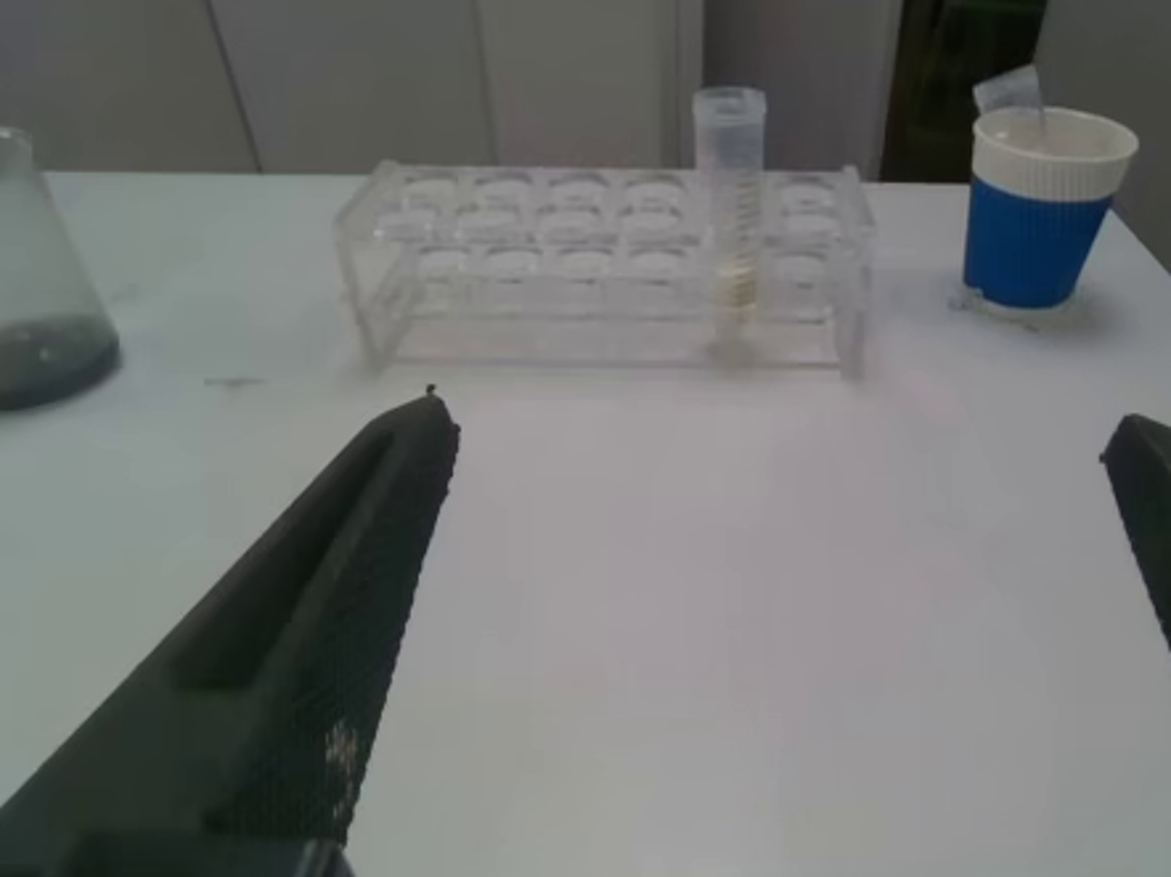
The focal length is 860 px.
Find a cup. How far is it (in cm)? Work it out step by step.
Pixel: (1047, 162)
Edge pixels: (1041, 308), (1059, 110)
Size in the image = sqrt((1059 - 1041)^2 + (308 - 110)^2) = 199 px
True size ≈ 10.0 cm
Depth = focal length * true size / size in the image = 860 * 10.0 / 199 = 43.2 cm
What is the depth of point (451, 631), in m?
0.294
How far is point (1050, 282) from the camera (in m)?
0.443
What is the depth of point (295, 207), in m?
0.554
